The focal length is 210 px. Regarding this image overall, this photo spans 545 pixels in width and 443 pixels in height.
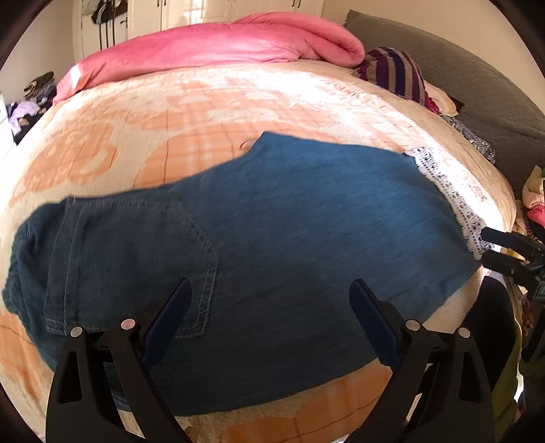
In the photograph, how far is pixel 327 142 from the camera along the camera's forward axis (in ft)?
0.81

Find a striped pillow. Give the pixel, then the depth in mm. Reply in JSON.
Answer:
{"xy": [395, 73], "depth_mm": 711}

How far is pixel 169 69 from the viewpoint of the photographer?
0.51 meters

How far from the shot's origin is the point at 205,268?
127mm

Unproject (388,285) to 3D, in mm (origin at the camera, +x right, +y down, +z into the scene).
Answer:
(95, 49, 145)

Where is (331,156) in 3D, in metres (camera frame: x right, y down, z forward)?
(0.071, -0.080, 0.230)

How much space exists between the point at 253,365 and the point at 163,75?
2.302 ft

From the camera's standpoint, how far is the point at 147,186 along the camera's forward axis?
0.18 metres

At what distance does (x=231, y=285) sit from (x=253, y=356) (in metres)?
0.05

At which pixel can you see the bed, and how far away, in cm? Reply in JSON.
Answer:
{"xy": [211, 112], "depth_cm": 28.4}

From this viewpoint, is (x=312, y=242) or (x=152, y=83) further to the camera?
(x=152, y=83)

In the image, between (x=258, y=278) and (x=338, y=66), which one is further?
(x=338, y=66)

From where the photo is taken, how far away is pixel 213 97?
12.83 inches

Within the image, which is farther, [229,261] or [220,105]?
[220,105]

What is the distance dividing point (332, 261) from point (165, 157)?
0.665 feet

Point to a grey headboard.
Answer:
(477, 89)

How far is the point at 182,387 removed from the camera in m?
0.08

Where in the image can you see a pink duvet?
(211, 48)

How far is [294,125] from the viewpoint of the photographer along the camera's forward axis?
0.29 m

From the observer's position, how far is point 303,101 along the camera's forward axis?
14.20 inches

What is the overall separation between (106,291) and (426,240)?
0.28m
